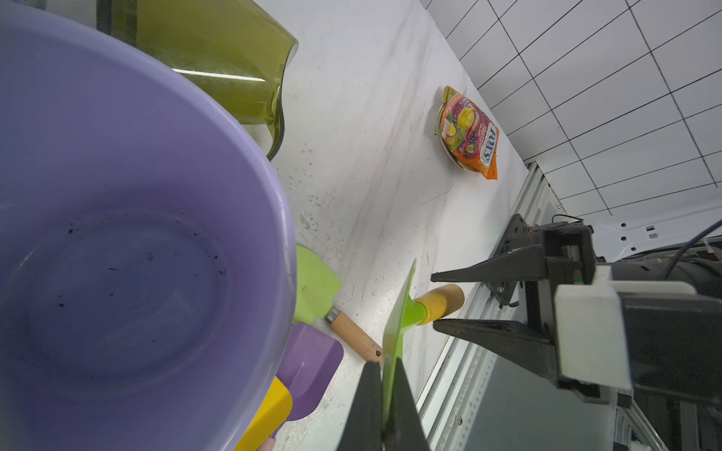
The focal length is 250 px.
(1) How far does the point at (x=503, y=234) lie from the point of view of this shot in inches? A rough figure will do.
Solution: 21 in
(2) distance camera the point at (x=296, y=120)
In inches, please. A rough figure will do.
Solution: 14 in
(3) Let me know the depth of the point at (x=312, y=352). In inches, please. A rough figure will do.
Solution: 12 in
